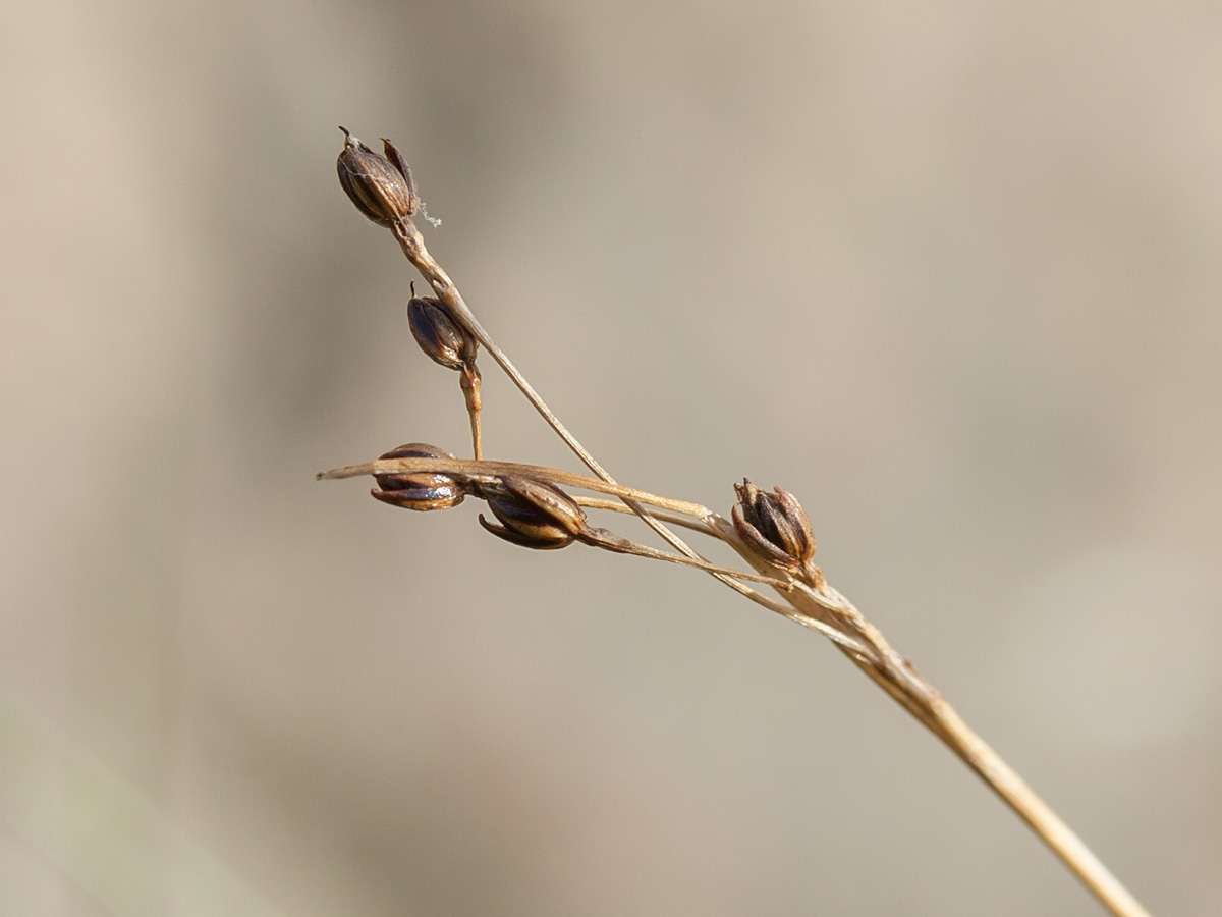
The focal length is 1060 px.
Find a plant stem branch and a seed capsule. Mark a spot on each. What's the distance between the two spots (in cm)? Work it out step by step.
Plant stem branch: at (519, 380), depth ≈ 3.9 cm
Seed capsule: at (533, 514), depth ≈ 3.9 cm
Offset in the image plane ≈ 0.5 cm
Depth offset = 3.9 − 3.9 = 0.0 cm
Total distance = √(offset in the image plane² + depth offset²) = √(0.5² + 0.0²) = 0.5 cm
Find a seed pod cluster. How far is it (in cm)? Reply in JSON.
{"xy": [774, 526], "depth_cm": 3.9}
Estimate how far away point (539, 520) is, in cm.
3.9
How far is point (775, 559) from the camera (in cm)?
3.9
